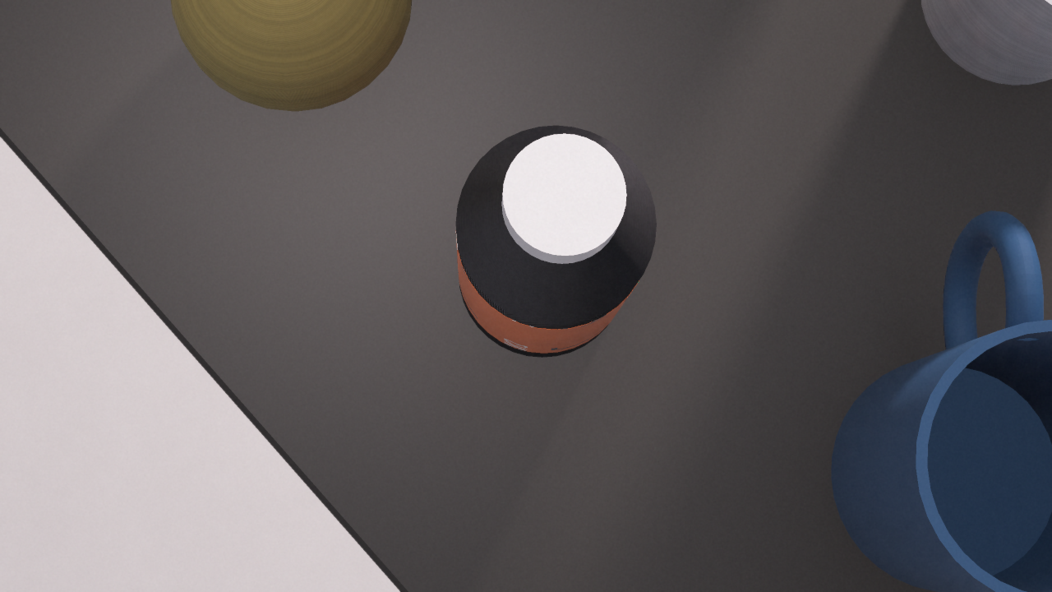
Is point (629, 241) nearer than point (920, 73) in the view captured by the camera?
Yes

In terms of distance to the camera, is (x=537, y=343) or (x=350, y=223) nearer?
(x=537, y=343)

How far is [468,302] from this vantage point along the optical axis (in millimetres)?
524

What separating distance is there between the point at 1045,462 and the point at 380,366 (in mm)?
212

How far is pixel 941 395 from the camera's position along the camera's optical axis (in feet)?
1.462

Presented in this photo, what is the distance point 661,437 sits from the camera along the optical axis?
54.8cm

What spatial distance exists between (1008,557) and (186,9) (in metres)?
0.302

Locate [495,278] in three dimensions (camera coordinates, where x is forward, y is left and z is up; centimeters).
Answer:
(44.9, 0.8, 0.5)

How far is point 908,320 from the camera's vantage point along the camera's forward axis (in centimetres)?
55.5

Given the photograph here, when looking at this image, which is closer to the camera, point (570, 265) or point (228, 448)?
point (570, 265)

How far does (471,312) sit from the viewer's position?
0.533 metres

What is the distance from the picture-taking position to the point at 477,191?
45.0 cm

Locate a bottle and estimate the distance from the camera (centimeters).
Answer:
[551, 238], 41.7 centimeters

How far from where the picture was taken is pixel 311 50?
1.632 feet

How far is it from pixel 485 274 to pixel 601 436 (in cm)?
11.4

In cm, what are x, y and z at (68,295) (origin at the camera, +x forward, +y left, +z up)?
(143.5, 38.0, 0.0)

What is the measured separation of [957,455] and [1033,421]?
0.089ft

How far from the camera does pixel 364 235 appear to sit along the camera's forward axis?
0.553m
